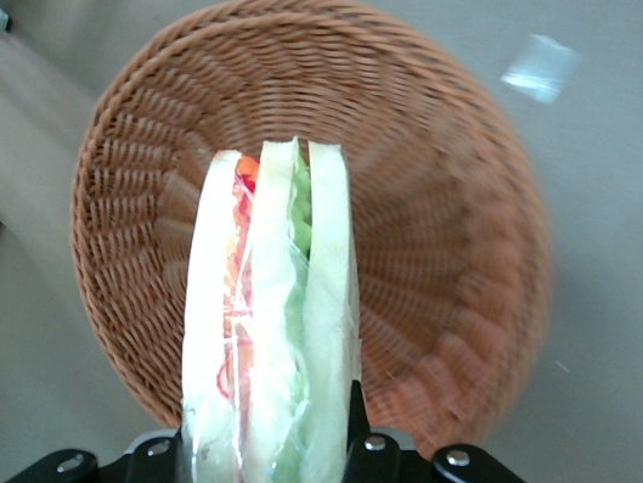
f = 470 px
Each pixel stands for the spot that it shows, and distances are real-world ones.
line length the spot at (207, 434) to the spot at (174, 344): 241 millimetres.
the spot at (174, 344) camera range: 345 millimetres.
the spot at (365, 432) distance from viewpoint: 124 millimetres.
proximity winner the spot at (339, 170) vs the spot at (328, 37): The spot at (339, 170).
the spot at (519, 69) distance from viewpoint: 266 millimetres.
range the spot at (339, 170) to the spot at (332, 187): 8 millimetres.
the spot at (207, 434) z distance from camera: 119 millimetres.
